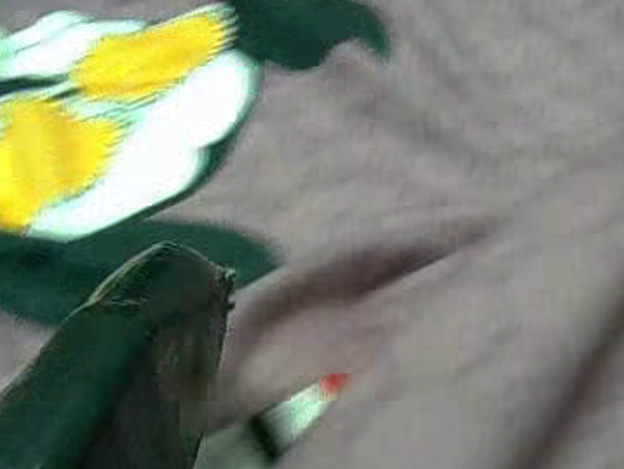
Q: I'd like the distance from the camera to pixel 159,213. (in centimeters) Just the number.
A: 24.4
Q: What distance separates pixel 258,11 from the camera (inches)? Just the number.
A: 13.0
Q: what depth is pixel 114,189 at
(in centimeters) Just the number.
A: 25.7
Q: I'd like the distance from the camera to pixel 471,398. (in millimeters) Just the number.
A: 103
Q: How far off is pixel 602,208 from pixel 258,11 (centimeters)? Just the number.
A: 24.2
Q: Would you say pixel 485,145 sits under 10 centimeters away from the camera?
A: No.
